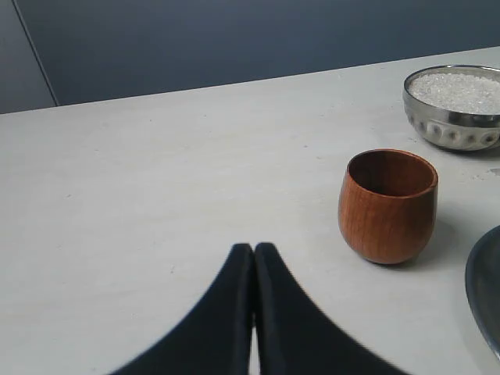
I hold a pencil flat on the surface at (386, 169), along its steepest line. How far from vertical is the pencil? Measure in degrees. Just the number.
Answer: 1
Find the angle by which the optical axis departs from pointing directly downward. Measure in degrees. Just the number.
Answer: 53
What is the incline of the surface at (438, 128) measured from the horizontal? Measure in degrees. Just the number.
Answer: 74
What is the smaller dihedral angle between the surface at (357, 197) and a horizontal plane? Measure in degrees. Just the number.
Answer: 85
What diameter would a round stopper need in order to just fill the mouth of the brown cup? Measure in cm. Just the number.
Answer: 6.4
